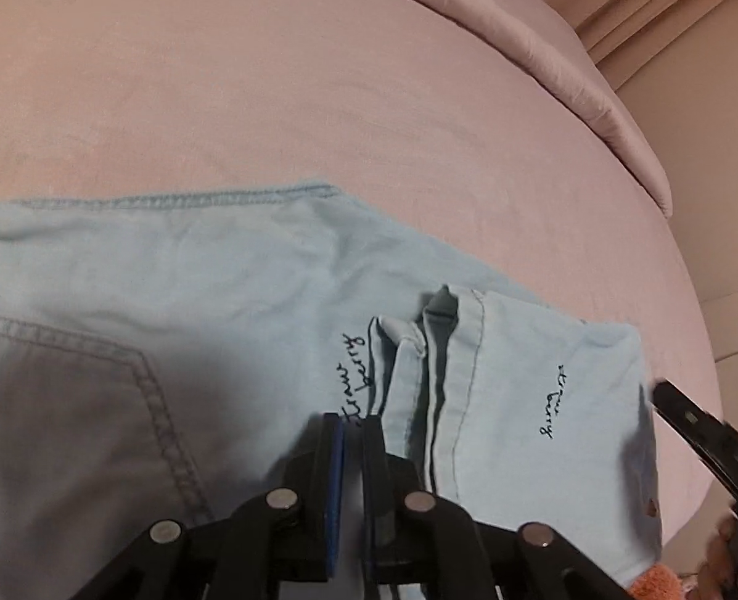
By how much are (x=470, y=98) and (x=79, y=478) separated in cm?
37.4

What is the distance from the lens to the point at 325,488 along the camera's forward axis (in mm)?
78

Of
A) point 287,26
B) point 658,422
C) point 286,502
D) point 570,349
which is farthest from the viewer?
point 658,422

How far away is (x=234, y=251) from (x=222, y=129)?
0.210ft

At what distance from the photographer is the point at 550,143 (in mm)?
381

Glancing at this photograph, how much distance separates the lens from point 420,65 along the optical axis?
28.8 centimetres

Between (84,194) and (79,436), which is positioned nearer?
(79,436)

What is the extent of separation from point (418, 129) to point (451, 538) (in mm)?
228

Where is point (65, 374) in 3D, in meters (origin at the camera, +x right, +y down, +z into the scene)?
(-0.083, 0.018, 0.077)

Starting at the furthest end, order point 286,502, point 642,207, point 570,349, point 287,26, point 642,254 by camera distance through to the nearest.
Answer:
point 642,207
point 642,254
point 287,26
point 570,349
point 286,502

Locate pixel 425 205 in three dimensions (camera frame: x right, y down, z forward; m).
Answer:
(0.030, -0.050, 0.193)

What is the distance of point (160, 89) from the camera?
137mm

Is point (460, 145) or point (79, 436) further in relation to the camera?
point (460, 145)

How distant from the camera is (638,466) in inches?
7.71

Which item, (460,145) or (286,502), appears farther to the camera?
(460,145)

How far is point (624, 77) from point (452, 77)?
148.5cm

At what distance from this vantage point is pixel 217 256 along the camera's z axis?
12.2cm

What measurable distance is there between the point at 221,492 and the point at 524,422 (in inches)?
5.12

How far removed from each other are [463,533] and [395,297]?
103 millimetres

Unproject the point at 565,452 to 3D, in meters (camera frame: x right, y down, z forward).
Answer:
(0.102, 0.076, 0.165)

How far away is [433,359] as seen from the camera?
14.5 cm

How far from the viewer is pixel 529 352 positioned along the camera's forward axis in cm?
16.5

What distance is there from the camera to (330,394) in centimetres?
12.5
